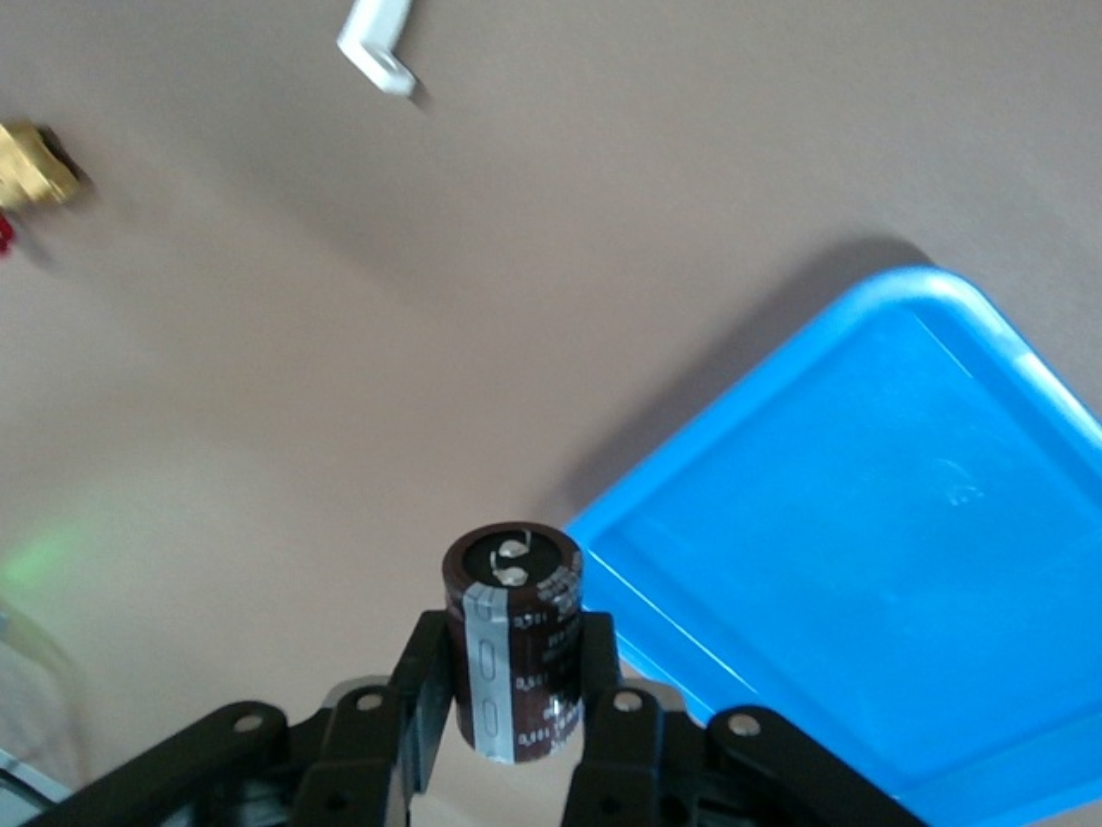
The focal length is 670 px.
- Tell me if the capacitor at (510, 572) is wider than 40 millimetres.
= No.
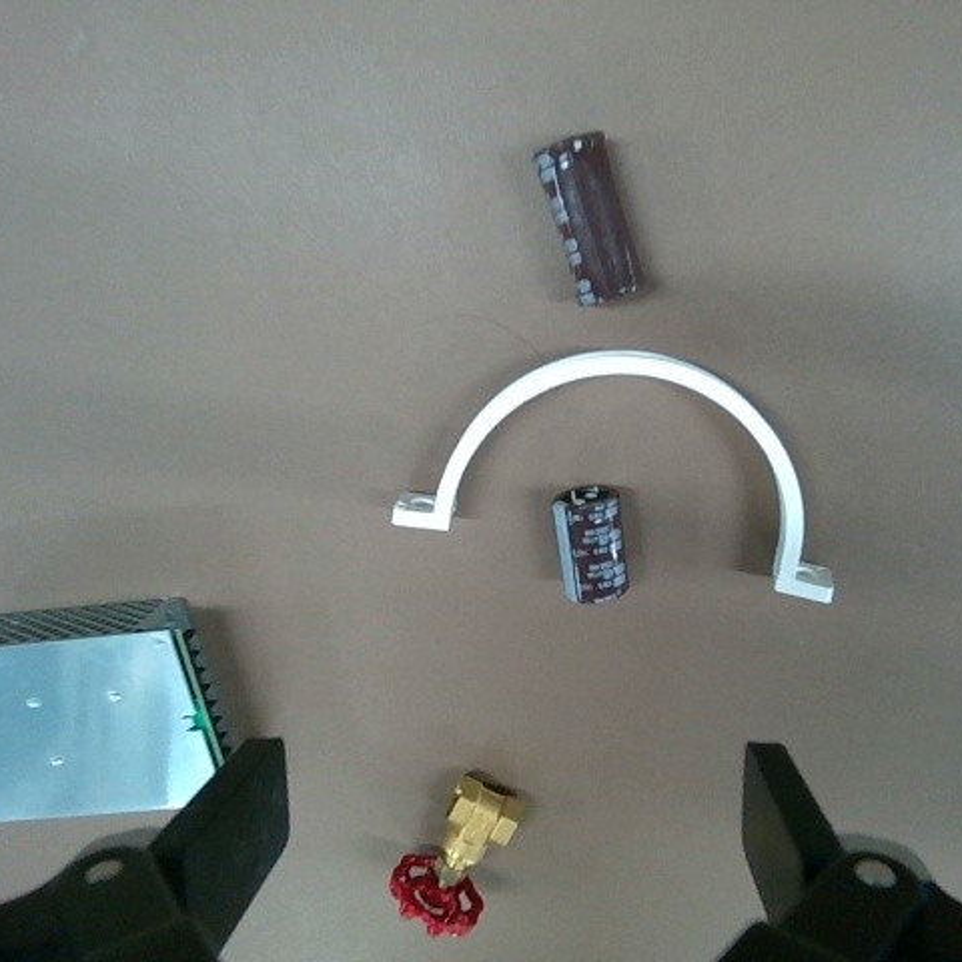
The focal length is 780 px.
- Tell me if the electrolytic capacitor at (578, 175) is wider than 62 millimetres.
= No.
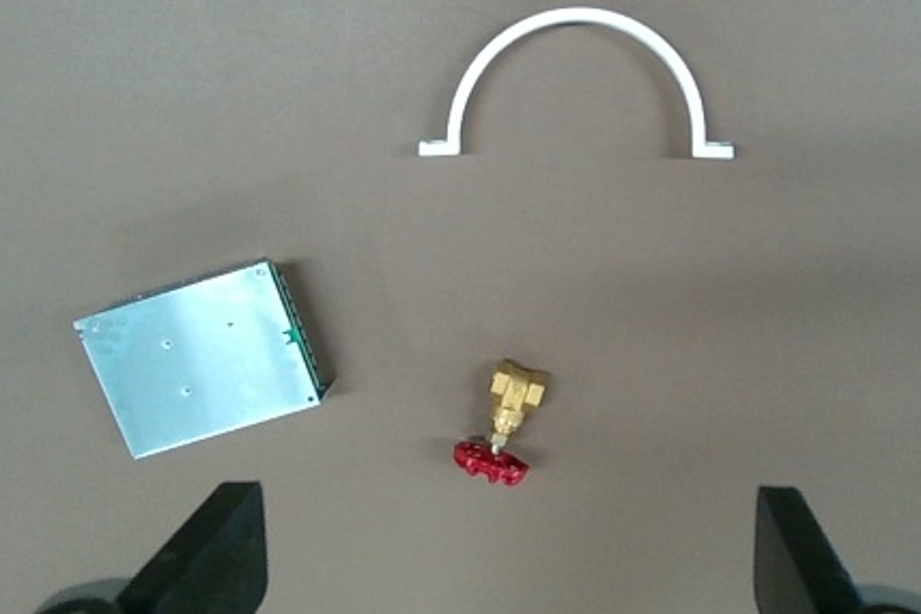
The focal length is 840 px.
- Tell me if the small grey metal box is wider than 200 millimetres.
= No.
